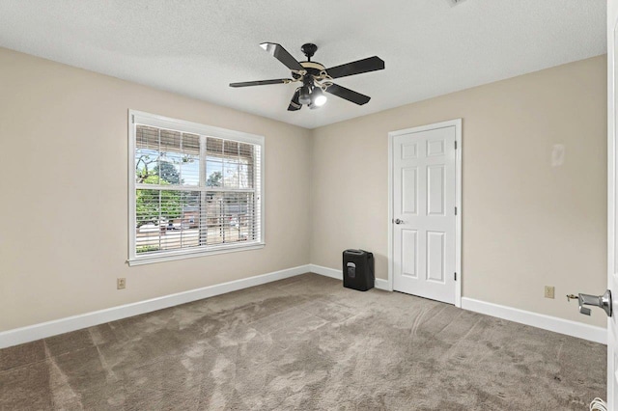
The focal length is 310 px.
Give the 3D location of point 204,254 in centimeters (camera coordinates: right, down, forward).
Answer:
(-137, 64, 400)

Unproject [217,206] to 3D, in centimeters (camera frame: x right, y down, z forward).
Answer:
(-126, 2, 421)

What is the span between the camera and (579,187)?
9.27ft

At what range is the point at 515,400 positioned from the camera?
196 centimetres

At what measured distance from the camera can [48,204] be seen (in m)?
2.85

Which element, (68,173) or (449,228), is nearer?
(68,173)

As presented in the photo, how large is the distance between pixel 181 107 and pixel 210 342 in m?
2.73

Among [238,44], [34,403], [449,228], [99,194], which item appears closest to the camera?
[34,403]

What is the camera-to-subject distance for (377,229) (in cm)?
446

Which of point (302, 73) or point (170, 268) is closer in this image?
point (302, 73)

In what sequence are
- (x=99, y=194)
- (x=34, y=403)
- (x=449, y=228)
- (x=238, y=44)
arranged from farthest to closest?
(x=449, y=228) > (x=99, y=194) > (x=238, y=44) > (x=34, y=403)

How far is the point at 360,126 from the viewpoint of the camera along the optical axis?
15.2ft

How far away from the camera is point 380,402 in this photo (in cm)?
194

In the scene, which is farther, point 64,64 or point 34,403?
point 64,64

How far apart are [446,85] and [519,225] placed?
171cm

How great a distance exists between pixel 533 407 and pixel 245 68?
348cm

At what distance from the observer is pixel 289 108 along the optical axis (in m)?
3.16

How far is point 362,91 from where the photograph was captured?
3584 millimetres

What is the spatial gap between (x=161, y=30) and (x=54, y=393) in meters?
2.69

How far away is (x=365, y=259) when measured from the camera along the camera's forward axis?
14.1 ft

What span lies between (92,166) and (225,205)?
1.62 m

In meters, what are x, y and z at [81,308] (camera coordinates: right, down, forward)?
(-2.27, 1.03, 3.04)

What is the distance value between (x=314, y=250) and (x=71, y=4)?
14.1 feet
